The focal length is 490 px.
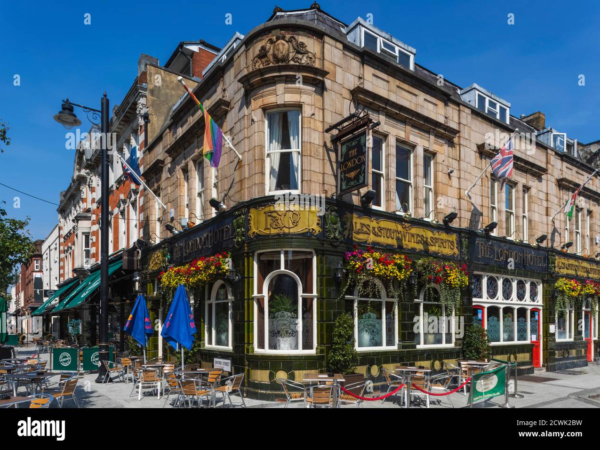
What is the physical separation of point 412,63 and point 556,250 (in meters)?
10.8

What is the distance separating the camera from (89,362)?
1667 cm

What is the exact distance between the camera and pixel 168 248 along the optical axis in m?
18.3

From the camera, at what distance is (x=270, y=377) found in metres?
12.0

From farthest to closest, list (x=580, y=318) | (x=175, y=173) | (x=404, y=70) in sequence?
(x=580, y=318) → (x=175, y=173) → (x=404, y=70)

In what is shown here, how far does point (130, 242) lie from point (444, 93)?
15.8m

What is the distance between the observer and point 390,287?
13884mm

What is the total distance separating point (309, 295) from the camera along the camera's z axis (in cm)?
1225

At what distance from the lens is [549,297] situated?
67.1 feet

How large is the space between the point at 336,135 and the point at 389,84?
10.6ft

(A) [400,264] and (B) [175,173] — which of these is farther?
(B) [175,173]

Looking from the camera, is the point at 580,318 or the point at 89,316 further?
the point at 89,316

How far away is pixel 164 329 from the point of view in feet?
40.0

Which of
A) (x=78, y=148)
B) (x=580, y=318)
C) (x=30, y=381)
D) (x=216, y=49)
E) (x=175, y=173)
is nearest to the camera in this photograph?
(x=30, y=381)

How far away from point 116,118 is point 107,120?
1160 centimetres

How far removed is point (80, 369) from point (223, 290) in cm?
803

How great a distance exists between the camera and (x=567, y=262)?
22.0 m

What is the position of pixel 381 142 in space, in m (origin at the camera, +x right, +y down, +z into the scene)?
(2.45, -2.49, 14.76)

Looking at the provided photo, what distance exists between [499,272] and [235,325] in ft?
34.3

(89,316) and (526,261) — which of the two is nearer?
(526,261)

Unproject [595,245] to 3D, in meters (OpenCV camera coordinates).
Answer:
(15.00, 1.04, 24.85)

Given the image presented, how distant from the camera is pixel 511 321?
18.8 meters

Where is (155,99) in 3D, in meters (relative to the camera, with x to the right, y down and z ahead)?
(-6.62, -5.77, 22.42)
